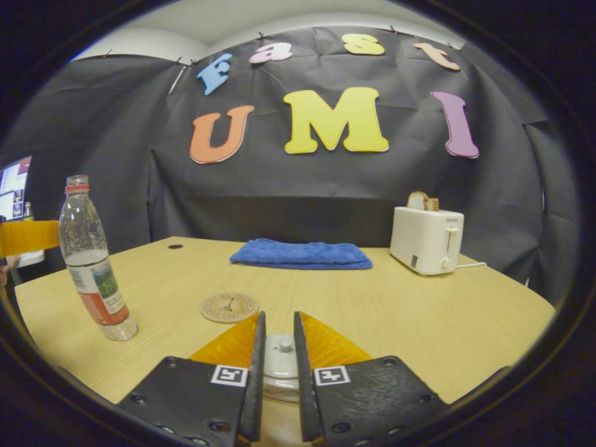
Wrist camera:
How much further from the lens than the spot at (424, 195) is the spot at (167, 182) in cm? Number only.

32.8

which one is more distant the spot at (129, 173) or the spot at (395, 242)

spot at (129, 173)

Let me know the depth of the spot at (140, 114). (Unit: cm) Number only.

63.1

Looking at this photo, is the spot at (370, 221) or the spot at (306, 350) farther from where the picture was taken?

spot at (370, 221)

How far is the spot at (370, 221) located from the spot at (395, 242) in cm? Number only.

10.9

